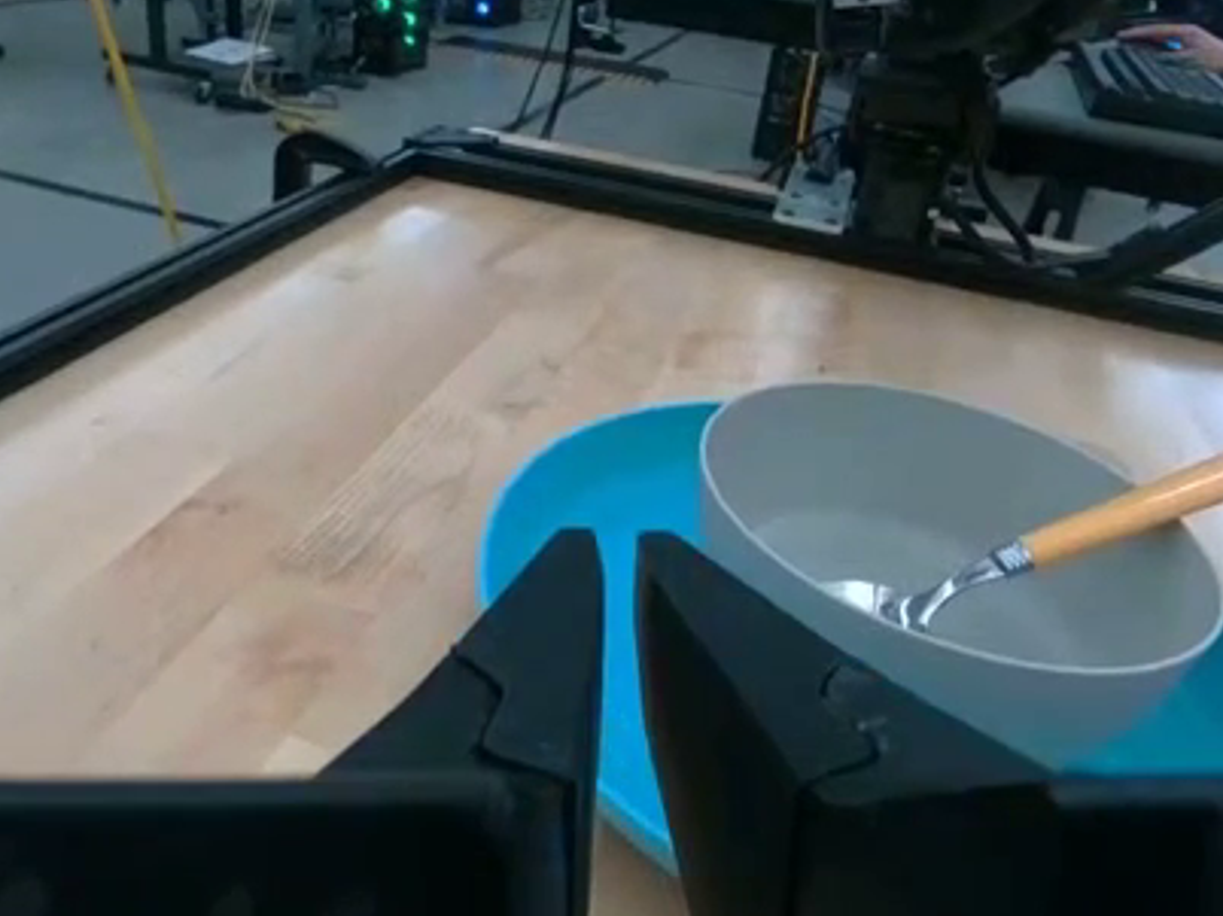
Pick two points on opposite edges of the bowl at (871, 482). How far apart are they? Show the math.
Real size ≈ 15.6 cm
Edge pixels: (722, 411), (1179, 677)
Apparent size = sqrt((1179 - 722)^2 + (677 - 411)^2) = 529 px
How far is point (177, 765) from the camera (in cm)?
27.1
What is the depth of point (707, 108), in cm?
434.3
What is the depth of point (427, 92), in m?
4.767
